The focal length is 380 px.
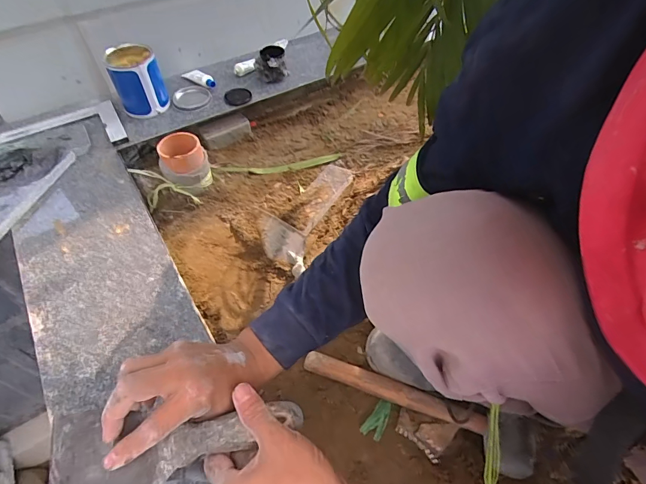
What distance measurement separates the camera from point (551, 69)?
0.186 metres

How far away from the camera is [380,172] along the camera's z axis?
0.801 m

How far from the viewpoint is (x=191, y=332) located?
0.549 m

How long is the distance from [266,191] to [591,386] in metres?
0.697

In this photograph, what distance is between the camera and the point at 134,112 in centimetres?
86.5

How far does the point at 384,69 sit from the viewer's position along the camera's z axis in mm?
400

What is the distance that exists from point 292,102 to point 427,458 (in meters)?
0.885

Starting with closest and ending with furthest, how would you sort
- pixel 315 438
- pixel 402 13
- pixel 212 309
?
pixel 402 13 → pixel 315 438 → pixel 212 309

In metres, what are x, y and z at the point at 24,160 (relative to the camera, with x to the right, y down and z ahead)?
(-0.590, -0.161, 0.741)

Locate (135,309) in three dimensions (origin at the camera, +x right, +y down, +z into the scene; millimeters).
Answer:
(-285, 103, 576)

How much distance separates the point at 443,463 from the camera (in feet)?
1.739

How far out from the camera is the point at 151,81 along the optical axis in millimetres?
815

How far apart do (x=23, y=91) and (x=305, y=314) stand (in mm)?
886

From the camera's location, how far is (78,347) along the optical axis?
541mm

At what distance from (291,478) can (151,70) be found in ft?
2.735

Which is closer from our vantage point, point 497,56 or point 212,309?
point 497,56

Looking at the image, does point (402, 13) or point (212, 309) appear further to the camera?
point (212, 309)

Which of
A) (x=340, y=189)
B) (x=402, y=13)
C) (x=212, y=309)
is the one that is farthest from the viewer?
(x=340, y=189)

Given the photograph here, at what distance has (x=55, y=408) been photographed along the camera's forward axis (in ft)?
1.602

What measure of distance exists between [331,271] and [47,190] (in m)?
0.633

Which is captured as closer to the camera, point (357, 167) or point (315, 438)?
point (315, 438)

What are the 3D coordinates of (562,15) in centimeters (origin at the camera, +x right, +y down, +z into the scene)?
(11.4, -10.8, 17.8)

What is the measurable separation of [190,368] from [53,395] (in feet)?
1.034
